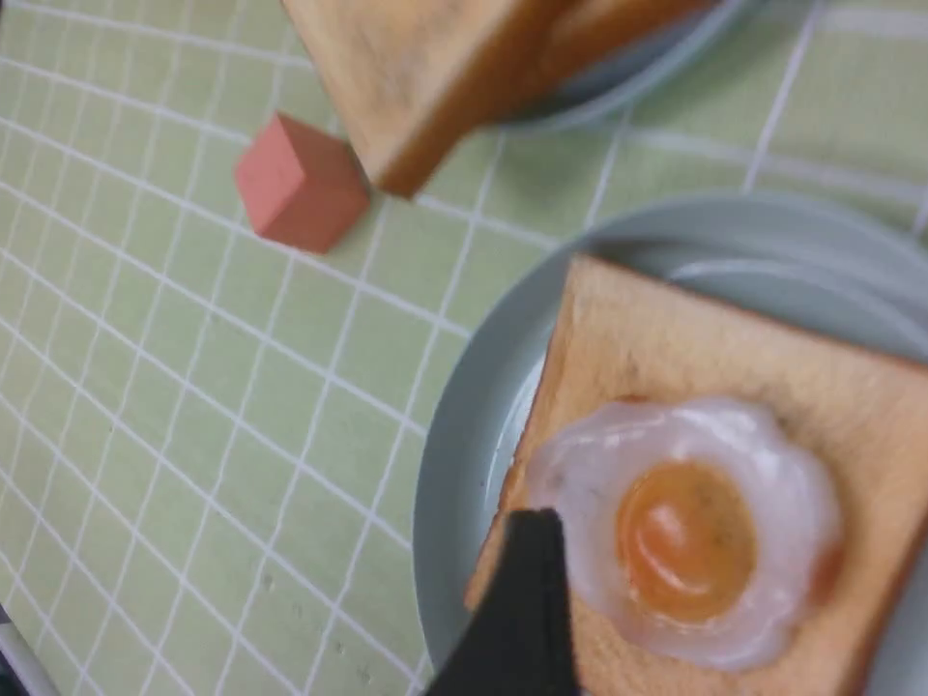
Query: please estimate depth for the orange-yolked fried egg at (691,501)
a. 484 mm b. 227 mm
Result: b.
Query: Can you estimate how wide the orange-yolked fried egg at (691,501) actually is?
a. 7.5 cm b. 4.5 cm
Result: a.
